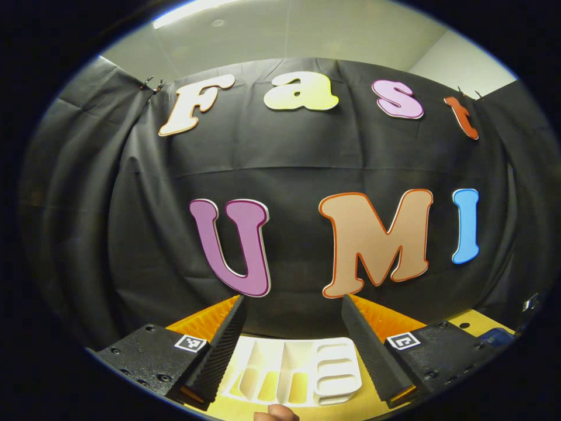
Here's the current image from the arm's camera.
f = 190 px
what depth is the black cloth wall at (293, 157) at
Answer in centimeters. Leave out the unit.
53.2
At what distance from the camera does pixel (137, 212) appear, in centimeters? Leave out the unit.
58.9
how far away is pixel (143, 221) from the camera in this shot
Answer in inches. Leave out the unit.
23.3
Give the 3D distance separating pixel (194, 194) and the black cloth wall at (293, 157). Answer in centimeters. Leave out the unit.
34.6
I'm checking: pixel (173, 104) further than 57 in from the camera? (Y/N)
N
